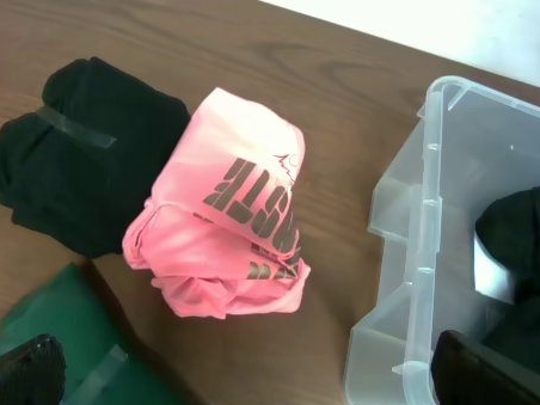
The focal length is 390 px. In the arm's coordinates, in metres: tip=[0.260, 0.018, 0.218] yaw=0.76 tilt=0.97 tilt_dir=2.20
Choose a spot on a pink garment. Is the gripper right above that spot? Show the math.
Pink garment: at (212, 234)
Going straight down, the gripper lands at: (182, 400)
Error right in the image ~ 0.013 m
Error up in the image ~ 0.119 m
Image right, in the arm's axes = (cos(yaw), sin(yaw)) = (cos(0.76), sin(0.76)) = (0.725, 0.689)
Image up, in the arm's axes = (-sin(yaw), cos(yaw)) = (-0.689, 0.725)
Move = error right * image right + error up * image up = 0.013 * (0.725, 0.689) + 0.119 * (-0.689, 0.725) = (-0.073, 0.095) m
Goal = tip + move = (0.260, 0.018) + (-0.073, 0.095) = (0.187, 0.113) m
Distance to move = sqrt((-0.073)**2 + 0.095**2) = 0.120 m
Lined up (within 0.02 m)? 0.120 >= 0.02, so no
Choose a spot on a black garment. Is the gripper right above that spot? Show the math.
Black garment: at (68, 166)
Going straight down, the gripper lands at: (182, 400)
Error right in the image ~ -0.105 m
Error up in the image ~ 0.166 m
Image right, in the arm's axes = (cos(yaw), sin(yaw)) = (cos(0.76), sin(0.76)) = (0.725, 0.689)
Image up, in the arm's axes = (-sin(yaw), cos(yaw)) = (-0.689, 0.725)
Move = error right * image right + error up * image up = -0.105 * (0.725, 0.689) + 0.166 * (-0.689, 0.725) = (-0.190, 0.048) m
Goal = tip + move = (0.260, 0.018) + (-0.190, 0.048) = (0.070, 0.066) m
Distance to move = sqrt((-0.190)**2 + 0.048**2) = 0.196 m
Lined up (within 0.02 m)? 0.196 >= 0.02, so no
